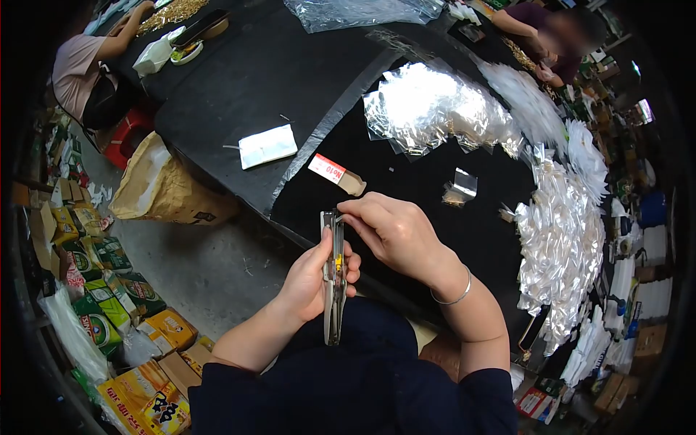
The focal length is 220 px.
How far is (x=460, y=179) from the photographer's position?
1.138ft

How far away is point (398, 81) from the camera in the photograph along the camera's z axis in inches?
14.10

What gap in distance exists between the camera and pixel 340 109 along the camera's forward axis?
0.35 metres

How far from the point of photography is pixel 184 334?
28.93 inches

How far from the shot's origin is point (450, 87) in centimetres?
36.4

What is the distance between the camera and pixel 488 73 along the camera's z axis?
0.44 m

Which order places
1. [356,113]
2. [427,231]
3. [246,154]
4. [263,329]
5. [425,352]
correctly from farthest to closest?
1. [425,352]
2. [356,113]
3. [246,154]
4. [263,329]
5. [427,231]

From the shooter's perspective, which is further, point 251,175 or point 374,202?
point 251,175

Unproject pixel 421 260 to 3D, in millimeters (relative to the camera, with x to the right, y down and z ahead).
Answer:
(69, 37, 213)

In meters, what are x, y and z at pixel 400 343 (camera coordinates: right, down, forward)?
(0.089, 0.220, 0.358)

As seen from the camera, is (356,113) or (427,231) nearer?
(427,231)

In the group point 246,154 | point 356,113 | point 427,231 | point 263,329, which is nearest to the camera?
point 427,231

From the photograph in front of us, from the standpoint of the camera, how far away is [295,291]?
0.825 ft

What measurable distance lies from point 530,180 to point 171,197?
102.7 centimetres

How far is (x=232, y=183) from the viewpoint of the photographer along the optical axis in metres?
0.31

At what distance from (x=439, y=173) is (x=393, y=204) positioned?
0.709 ft

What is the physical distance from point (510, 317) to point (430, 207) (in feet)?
1.16

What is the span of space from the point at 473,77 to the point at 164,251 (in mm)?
1479

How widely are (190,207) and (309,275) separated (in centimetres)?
62.1

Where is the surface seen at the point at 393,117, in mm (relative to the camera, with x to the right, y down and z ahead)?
(75, -189, 360)

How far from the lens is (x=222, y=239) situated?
94.4 cm

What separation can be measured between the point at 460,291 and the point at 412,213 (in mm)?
119

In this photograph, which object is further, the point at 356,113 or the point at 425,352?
the point at 425,352
